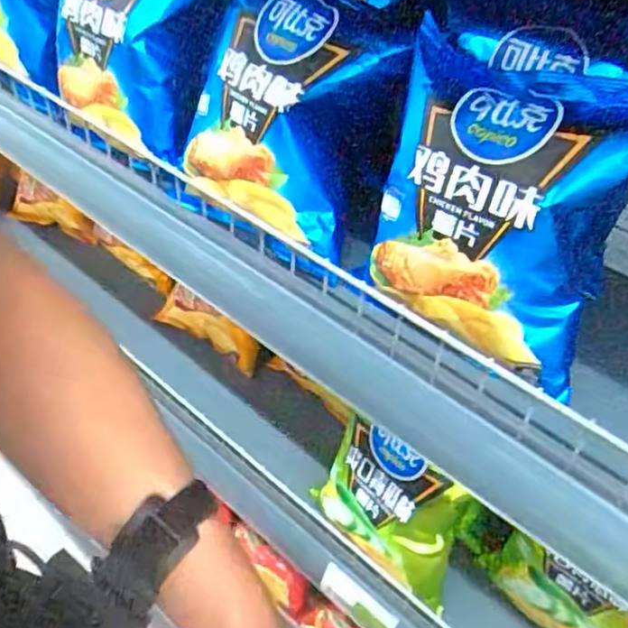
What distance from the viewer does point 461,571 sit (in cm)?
62.0

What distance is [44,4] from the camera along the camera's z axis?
0.572 metres

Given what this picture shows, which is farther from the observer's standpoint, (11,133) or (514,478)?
(11,133)

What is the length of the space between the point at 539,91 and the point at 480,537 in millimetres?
424

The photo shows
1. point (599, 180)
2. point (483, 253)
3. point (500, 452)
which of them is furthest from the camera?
point (500, 452)

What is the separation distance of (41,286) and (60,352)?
3.8 centimetres

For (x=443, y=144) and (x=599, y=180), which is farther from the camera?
(x=443, y=144)

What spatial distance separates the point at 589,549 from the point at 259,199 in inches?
11.51

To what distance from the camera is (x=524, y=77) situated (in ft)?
1.144

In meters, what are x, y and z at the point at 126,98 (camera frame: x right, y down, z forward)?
(-0.148, -0.170, 0.491)

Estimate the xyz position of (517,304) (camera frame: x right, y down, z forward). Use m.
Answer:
(0.114, -0.006, 0.354)

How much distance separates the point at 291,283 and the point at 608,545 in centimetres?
24.9

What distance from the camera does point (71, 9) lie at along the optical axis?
0.488 metres

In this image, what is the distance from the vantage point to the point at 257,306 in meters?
0.464

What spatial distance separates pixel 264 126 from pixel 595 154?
0.197 m

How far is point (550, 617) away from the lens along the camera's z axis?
0.549 metres

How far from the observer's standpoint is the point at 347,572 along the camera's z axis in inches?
24.21

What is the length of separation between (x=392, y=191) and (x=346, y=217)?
0.076 meters

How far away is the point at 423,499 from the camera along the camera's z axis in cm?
51.6

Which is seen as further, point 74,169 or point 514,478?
point 74,169

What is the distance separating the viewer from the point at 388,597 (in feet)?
1.948

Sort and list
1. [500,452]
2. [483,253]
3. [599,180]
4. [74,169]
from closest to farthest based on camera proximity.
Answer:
1. [599,180]
2. [483,253]
3. [500,452]
4. [74,169]

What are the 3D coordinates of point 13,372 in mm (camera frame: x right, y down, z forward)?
(-169, 33, 356)
